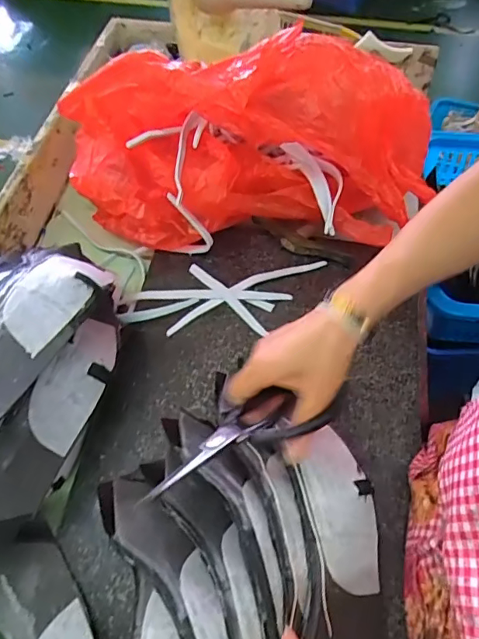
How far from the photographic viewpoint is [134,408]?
0.54 meters

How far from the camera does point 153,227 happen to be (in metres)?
0.61

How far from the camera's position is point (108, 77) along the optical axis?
0.56 metres

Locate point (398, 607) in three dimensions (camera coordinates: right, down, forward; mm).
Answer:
(137, 247, 432)

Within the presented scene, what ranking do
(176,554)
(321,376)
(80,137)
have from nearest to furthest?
1. (321,376)
2. (176,554)
3. (80,137)

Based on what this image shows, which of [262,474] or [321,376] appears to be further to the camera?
[262,474]

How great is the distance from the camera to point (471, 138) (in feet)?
2.98

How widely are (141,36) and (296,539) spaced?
822 mm

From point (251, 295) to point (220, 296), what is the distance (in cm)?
3.7

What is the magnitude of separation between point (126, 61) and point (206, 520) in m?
0.49

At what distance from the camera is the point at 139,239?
0.64m

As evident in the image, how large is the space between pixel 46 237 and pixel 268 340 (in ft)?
1.46

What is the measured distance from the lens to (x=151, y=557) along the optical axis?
43.6 centimetres

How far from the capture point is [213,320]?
584 mm

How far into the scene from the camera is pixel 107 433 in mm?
529

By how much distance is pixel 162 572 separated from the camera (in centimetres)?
42.6

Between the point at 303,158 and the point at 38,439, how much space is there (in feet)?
1.37

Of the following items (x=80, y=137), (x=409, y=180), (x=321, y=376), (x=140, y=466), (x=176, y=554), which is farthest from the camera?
(x=80, y=137)

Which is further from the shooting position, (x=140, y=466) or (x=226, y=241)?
(x=226, y=241)

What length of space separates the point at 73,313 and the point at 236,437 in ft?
0.60

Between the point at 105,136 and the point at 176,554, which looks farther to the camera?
the point at 105,136

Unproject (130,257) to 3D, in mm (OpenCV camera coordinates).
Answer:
(-146, -84, 667)

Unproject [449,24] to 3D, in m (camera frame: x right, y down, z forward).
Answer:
(0.960, -1.353, 2.162)
